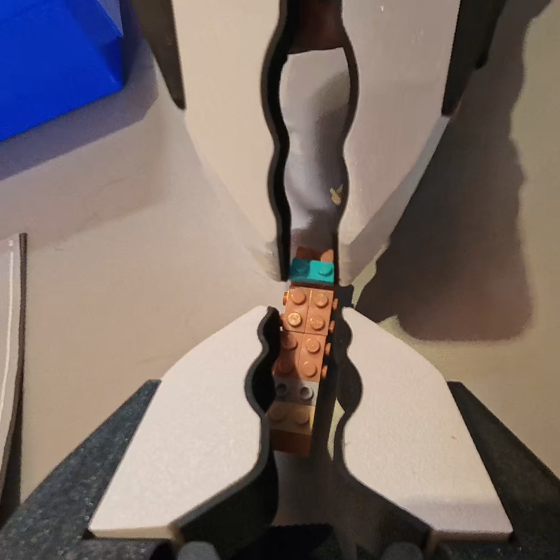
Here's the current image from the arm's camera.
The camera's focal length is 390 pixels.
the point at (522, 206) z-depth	15.4 cm
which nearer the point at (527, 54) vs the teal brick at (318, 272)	the teal brick at (318, 272)
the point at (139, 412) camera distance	8.2 cm
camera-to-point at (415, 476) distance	6.4 cm
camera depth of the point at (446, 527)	5.5 cm
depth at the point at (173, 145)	22.7 cm
